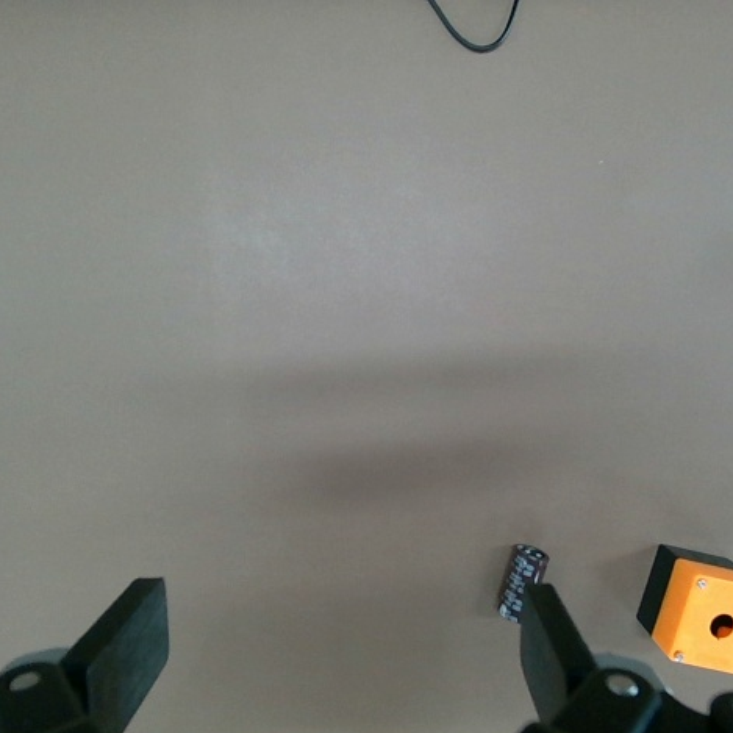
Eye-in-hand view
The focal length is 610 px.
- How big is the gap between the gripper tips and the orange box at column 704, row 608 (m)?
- about 0.445 m
